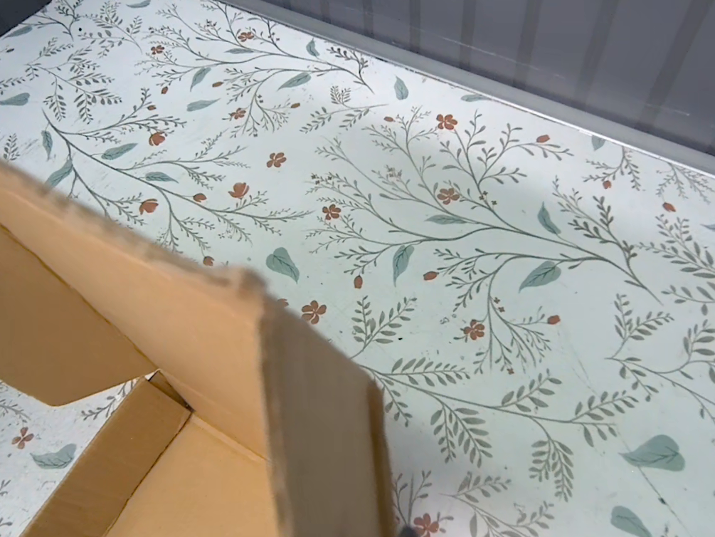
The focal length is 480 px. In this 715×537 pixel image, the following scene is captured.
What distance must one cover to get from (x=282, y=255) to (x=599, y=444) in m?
0.235

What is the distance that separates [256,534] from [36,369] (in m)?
0.131

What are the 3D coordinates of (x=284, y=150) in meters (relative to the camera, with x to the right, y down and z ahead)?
(-0.060, -0.093, 0.411)

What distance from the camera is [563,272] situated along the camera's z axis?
31.9cm

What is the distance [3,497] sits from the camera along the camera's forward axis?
289 mm

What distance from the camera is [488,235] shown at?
0.342 meters

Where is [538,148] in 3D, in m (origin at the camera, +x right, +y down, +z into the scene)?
(0.145, -0.089, 0.378)

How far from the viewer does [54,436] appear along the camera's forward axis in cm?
30.5

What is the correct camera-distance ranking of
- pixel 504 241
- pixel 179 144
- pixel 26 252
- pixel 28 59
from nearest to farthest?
pixel 26 252 → pixel 504 241 → pixel 179 144 → pixel 28 59

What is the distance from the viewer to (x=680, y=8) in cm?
32.5

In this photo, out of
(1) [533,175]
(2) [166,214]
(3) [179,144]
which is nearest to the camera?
(1) [533,175]

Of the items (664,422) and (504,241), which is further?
(504,241)

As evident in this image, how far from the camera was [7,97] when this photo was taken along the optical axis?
49.6 centimetres

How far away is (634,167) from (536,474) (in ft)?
0.762

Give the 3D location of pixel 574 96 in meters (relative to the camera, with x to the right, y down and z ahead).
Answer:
(0.192, -0.142, 0.419)

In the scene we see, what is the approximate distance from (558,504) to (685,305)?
0.482ft

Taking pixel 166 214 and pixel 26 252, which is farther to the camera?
pixel 166 214

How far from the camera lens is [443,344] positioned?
304 mm

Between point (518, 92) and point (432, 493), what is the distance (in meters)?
0.334

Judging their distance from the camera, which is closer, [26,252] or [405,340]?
[26,252]

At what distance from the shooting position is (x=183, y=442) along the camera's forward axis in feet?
0.928

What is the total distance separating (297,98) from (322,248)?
0.161m

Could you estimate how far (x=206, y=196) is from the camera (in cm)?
39.5
